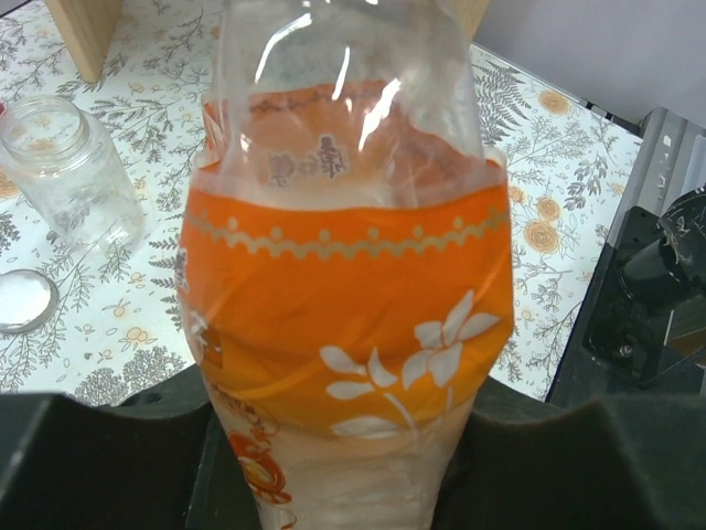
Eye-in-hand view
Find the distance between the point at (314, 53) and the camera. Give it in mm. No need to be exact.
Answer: 69 millimeters
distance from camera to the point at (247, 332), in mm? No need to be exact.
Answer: 63 millimeters
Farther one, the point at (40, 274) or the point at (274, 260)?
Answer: the point at (40, 274)
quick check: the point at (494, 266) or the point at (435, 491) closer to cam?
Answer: the point at (494, 266)
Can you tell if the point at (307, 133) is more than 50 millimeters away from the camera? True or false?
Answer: true
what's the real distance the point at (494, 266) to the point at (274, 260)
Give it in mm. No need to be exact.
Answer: 34 millimeters
